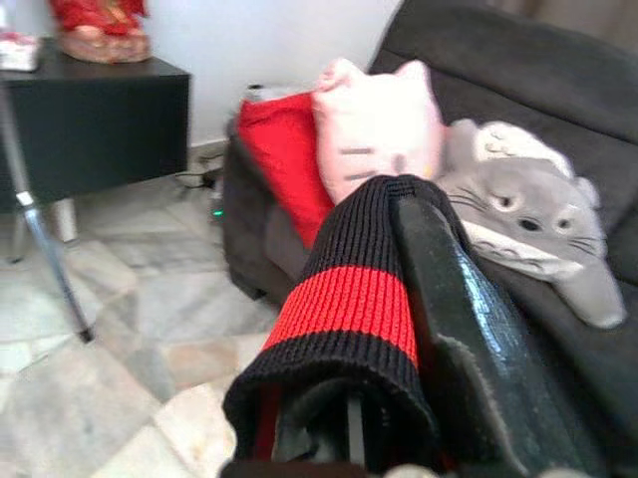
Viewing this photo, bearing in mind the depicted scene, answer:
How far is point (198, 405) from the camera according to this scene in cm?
95.2

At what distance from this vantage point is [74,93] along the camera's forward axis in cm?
100.6

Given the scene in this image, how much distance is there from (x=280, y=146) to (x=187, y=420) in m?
0.653

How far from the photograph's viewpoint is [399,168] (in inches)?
33.53

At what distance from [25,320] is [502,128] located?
1293mm

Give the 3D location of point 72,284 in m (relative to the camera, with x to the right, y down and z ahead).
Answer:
(-0.722, 0.143, 1.173)

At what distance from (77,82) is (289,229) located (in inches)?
25.46

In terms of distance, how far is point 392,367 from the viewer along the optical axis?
0.066 m

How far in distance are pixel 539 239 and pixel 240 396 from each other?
88.1 centimetres

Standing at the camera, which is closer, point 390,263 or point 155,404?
point 390,263

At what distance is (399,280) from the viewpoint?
6.3 centimetres

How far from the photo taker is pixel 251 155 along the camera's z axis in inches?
38.13

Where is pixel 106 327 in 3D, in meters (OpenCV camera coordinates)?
(-0.572, 0.246, 1.078)

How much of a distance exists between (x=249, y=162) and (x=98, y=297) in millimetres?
602

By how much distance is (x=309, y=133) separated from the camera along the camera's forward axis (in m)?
0.903

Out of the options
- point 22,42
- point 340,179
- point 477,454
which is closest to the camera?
point 477,454

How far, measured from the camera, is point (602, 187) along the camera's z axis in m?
1.008

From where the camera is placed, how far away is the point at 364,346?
0.216 ft

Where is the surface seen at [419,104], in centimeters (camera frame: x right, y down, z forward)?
(22.6, -29.9, 92.1)

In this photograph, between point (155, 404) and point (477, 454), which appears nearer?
point (477, 454)

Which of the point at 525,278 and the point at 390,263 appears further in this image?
the point at 525,278

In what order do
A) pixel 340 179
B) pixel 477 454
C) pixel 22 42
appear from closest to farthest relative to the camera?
pixel 477 454, pixel 340 179, pixel 22 42
